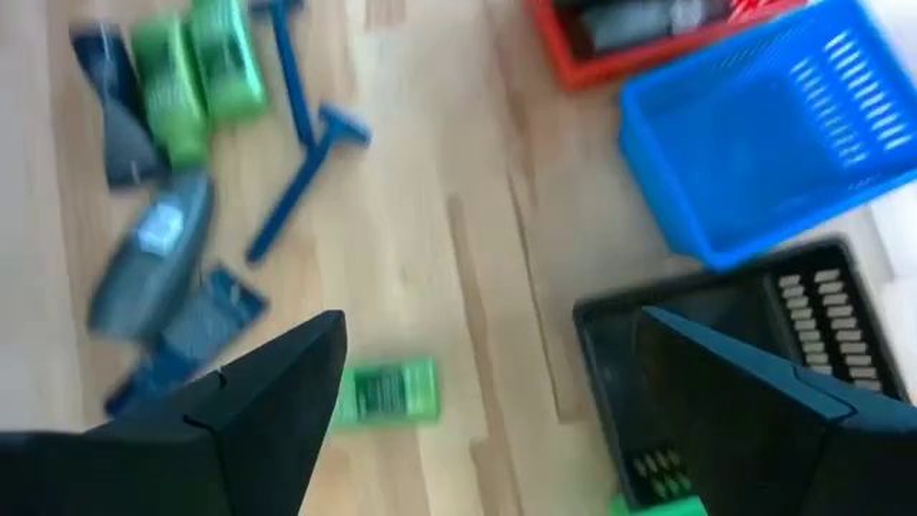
1. Could you estimate the x, y, z coordinates of the green bottle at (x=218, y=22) relative to the camera? I'd like them in centimetres, and the axes are x right, y down, z forward.
(-15.5, -15.2, 30.1)
